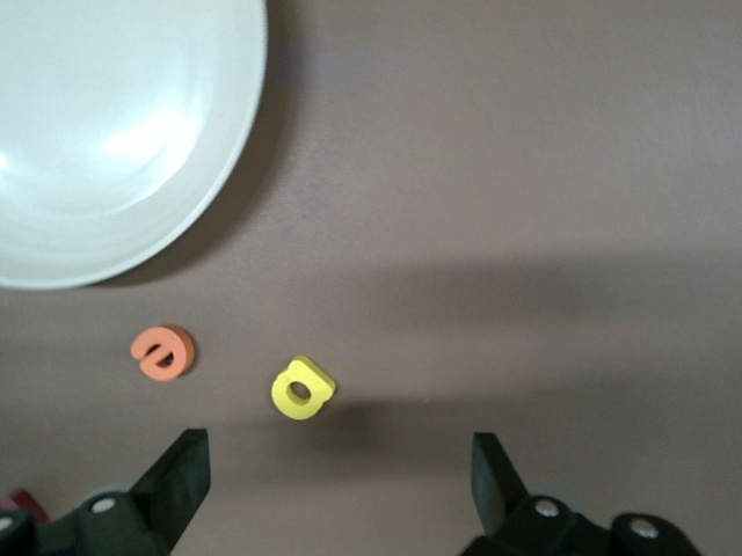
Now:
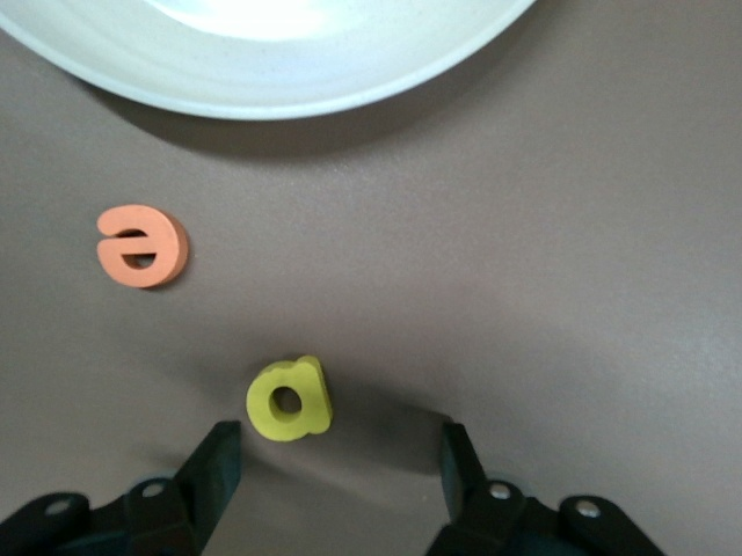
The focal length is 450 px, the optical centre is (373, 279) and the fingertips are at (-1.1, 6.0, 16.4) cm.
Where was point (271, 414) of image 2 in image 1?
[292, 403]
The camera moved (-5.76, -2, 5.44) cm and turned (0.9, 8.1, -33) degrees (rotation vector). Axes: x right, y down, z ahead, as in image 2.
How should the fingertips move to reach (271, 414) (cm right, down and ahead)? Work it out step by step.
Match in image 1: (292, 403)
Lens distortion: small
With the camera's turn undone = (292, 403) rotated by (-0.9, -8.1, 33) degrees = (167, 330)
Shift in x = 167 - 271 = -104 px
Pixels from centre = 167 - 373 = -206 px
Depth = (focal length * move right - pixels from centre * move ahead) / shift = (450 * (-5.76) - (-206) * 5.44) / (-104) = (-2592 - (-1120.64)) / (-104) = -1471.36 / (-104) = 14.1 cm
Right of the camera = (x - centre x) * depth / focal length = (271 - 373) * 14.1 / 450 = -3.2 cm
Down from the camera = (y - centre y) * depth / focal length = (414 - 279) * 14.1 / 450 = 4.2 cm
From the fingertips = (right, down, depth) - fingertips = (-3.2, 4.2, 14.1) - (-1.1, 6.0, 16.4) = (-2.1, -1.8, -2.3) cm
Is that point where the fingertips would close? no
